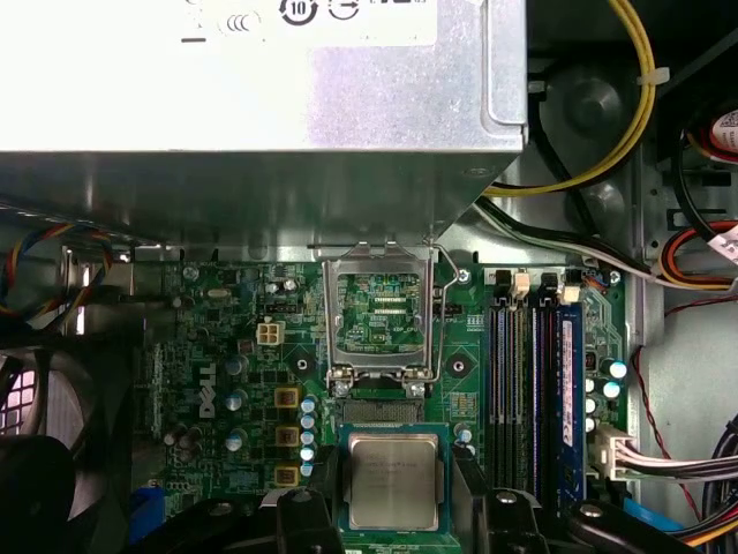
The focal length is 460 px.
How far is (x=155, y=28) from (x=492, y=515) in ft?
0.398

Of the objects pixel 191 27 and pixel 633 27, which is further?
pixel 633 27

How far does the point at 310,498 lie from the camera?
4.41 inches

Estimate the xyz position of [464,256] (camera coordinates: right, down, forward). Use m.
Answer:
(0.048, -0.013, 0.230)

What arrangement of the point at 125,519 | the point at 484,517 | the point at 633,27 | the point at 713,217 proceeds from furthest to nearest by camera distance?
the point at 713,217, the point at 125,519, the point at 633,27, the point at 484,517

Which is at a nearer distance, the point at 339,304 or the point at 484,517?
the point at 484,517

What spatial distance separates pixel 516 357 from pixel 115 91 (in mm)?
190

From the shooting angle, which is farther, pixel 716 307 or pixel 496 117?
pixel 716 307

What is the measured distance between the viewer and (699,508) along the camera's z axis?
22.5 cm

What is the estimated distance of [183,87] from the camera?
0.270 feet

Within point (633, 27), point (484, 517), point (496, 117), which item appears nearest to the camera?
point (496, 117)

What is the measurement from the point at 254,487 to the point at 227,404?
4.4cm

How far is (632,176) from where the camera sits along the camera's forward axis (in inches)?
9.09

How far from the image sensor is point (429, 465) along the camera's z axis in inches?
5.98

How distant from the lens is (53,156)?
86mm

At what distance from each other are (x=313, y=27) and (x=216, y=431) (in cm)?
19.4

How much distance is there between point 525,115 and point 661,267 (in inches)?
6.17

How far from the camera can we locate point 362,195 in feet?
0.381

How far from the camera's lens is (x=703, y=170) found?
22.3 centimetres

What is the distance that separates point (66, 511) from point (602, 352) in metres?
0.222

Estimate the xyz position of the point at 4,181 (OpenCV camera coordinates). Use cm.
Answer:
(-8.5, -2.3, 10.5)

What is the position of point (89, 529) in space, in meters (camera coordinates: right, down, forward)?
(-0.097, 0.085, 0.155)

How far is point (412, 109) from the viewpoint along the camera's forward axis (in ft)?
0.266
